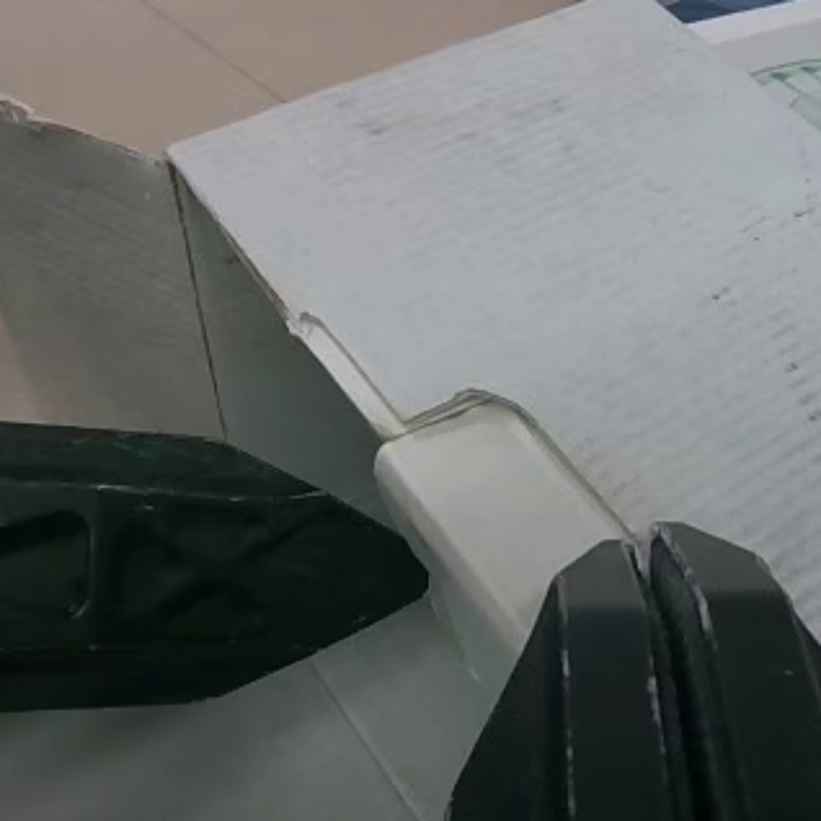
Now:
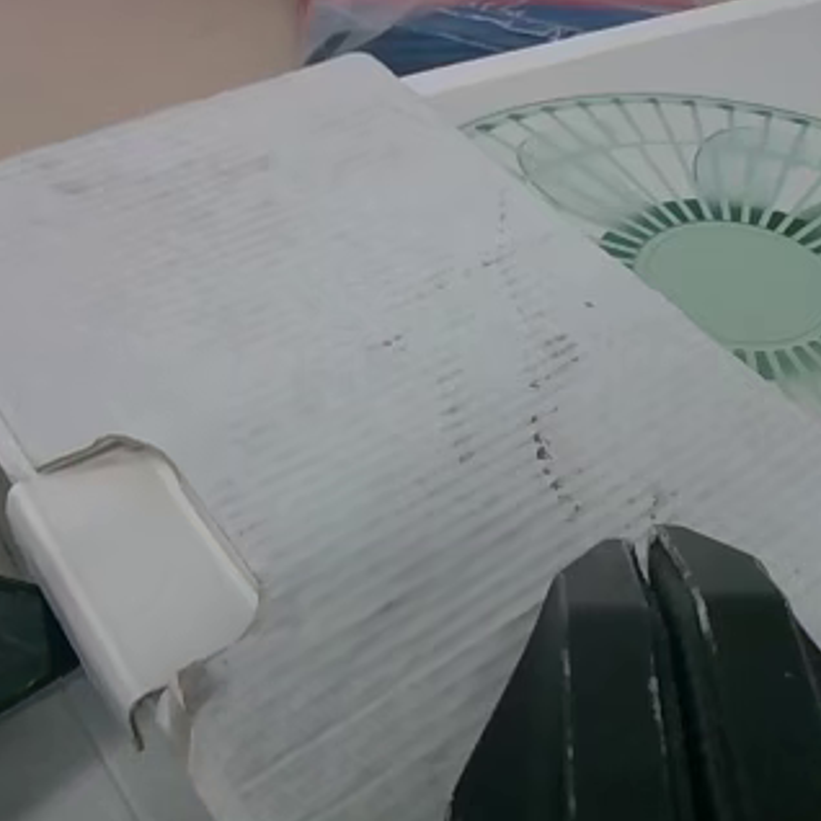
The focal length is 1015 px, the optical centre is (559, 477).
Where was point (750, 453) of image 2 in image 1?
out of view
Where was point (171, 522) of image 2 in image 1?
[553, 465]
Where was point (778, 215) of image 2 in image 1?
out of view
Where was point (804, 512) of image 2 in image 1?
out of view
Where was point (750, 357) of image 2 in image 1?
out of view
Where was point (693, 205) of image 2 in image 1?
out of view
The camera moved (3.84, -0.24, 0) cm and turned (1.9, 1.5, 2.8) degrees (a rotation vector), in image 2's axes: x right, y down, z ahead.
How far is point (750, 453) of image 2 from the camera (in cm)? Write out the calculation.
In image 1: out of view, so can't triangulate
Estimated depth ≈ 12.3 cm
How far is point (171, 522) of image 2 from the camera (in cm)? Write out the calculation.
In image 1: (553, 465)
Lens distortion: small
Without the rotation = (553, 465) rotated by (-1.9, -1.5, -2.8) degrees = (527, 500)
Parallax in x = 527 - 171 = 356 px
Pixels from centre = 527 - 559 = -32 px
Depth = (focal length * move right - pixels from centre * move ahead) / parallax = (1015 * 3.84 - (-32) * 0) / 356 = (3897.6 - 0) / 356 = 3897.6 / 356 = 10.9 cm
